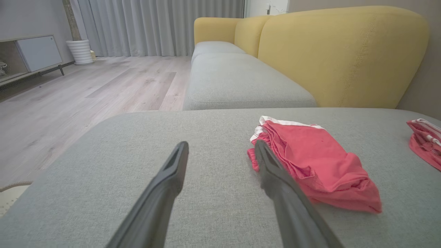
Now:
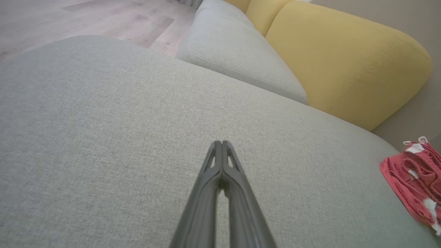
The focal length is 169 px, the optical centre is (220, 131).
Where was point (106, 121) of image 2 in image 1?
[135, 186]
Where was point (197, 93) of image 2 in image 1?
[203, 136]
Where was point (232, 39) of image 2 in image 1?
[226, 73]
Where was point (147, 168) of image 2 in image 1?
[174, 217]
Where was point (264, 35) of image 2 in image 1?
[256, 56]
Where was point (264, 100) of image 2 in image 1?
hidden
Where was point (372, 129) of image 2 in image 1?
[395, 106]
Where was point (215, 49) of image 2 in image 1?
[213, 89]
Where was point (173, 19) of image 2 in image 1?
[175, 72]
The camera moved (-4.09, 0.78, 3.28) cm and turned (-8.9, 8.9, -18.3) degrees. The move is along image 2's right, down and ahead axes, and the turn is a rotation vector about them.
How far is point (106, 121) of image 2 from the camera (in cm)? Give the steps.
In image 1: (135, 186)
Lens distortion: small
With the camera's turn undone = (135, 186) rotated by (8.9, -8.9, 18.3) degrees = (92, 127)
Disparity in x = 92 - 106 = -14 px
Pixels from centre = 92 - 220 = -128 px
Depth = (focal length · move right - pixels from centre · move ahead) / disparity = (169 · (-4.09) - (-128) · 3.28) / (-14) = (-691.21 - (-419.84)) / (-14) = -271.37 / (-14) = 19.4 cm
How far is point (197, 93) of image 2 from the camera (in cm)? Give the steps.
In image 1: (203, 136)
Lens distortion: small
With the camera's turn undone = (203, 136) rotated by (8.9, -8.9, 18.3) degrees = (179, 100)
Disparity in x = 179 - 197 = -18 px
Pixels from centre = 179 - 220 = -41 px
Depth = (focal length · move right - pixels from centre · move ahead) / disparity = (169 · (-4.09) - (-41) · 3.28) / (-18) = (-691.21 - (-134.48)) / (-18) = -556.73 / (-18) = 30.9 cm
